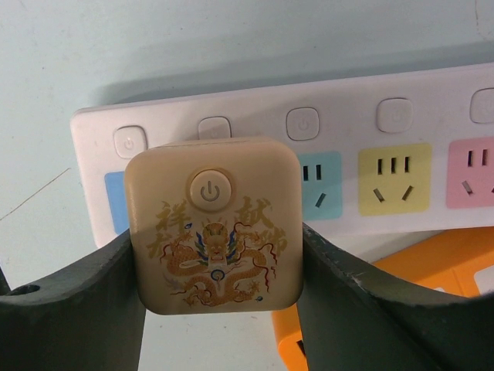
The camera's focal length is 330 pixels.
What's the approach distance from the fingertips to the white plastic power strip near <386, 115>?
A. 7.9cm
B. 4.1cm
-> B. 4.1cm
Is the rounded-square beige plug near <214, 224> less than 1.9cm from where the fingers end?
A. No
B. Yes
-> A. No
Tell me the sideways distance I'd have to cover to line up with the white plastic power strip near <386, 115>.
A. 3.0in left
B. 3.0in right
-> B. 3.0in right
